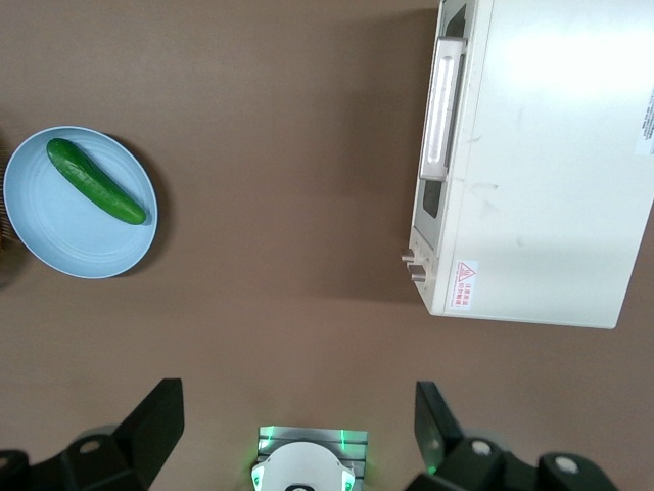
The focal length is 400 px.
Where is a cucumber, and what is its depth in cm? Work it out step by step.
Location: (97, 180)
Endpoints: (49, 141), (137, 224)
Span in pixels = sqrt((137 - 49)^2 + (224 - 141)^2) = 121 px
Real span ≈ 16.2 cm
Distance = focal length * real span / span in pixels = 400 * 16.2 / 121 = 53.6 cm
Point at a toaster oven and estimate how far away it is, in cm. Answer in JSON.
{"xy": [552, 163], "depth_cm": 37.5}
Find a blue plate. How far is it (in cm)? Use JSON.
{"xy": [62, 239], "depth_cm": 60.6}
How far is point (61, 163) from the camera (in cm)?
54.5
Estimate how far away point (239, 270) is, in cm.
62.6
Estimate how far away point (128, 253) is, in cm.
60.4
